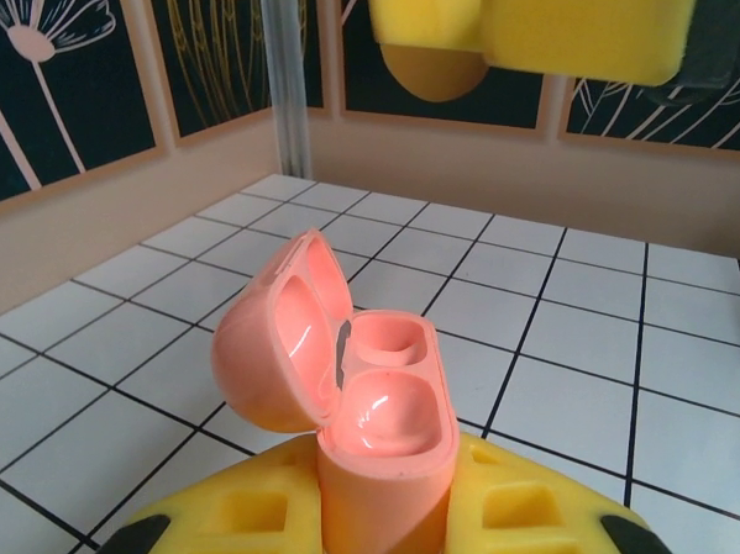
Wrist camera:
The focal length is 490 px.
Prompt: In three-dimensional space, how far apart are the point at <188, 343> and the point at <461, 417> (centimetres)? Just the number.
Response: 26.5

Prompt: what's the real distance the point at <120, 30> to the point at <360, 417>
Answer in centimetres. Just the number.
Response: 64.1

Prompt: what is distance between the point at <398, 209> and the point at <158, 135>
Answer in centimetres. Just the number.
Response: 34.3

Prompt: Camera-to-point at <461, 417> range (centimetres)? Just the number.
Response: 38.3

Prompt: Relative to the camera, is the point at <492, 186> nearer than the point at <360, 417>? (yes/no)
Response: No.

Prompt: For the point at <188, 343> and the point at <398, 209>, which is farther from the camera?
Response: point at <398, 209>

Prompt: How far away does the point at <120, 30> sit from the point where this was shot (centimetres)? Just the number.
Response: 56.2

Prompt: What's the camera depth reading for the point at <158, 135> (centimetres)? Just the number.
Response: 64.0

